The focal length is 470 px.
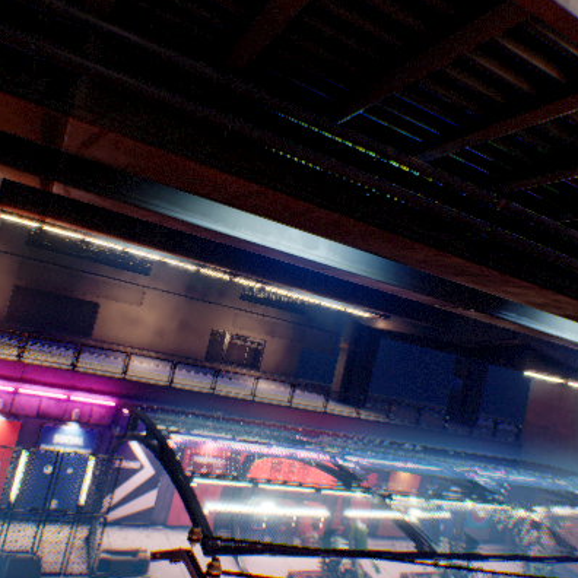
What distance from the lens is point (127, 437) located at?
19.1 metres

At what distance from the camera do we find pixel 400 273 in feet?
50.5

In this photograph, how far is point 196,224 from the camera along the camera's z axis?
11.9 metres

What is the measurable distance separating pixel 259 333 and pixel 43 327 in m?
21.2

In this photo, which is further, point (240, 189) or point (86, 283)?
point (86, 283)

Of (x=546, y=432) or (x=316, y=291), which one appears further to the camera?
(x=546, y=432)

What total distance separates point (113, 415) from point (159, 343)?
2201 centimetres

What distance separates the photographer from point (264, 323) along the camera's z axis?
50.0 m

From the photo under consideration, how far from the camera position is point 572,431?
34914 millimetres

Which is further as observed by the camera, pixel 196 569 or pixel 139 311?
pixel 139 311

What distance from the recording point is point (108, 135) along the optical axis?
5.88 meters

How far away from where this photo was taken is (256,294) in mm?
49853

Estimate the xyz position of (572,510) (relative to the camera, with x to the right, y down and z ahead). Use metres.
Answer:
(12.17, 9.61, 22.75)

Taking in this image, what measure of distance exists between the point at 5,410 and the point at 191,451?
31.0ft

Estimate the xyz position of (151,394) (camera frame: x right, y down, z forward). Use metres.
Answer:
(-7.19, 5.40, 23.50)

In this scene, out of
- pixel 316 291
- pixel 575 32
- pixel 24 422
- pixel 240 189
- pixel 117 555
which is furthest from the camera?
pixel 316 291

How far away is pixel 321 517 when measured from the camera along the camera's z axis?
28.0 meters

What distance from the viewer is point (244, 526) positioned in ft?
85.2

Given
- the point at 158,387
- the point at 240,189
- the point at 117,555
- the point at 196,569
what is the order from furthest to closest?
the point at 158,387 > the point at 117,555 > the point at 240,189 > the point at 196,569

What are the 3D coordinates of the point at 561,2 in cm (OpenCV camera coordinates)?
(241, -259, 442)

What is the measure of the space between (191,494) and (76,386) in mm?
11950

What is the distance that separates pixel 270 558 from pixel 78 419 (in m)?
12.1

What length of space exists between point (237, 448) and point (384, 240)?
20.4m
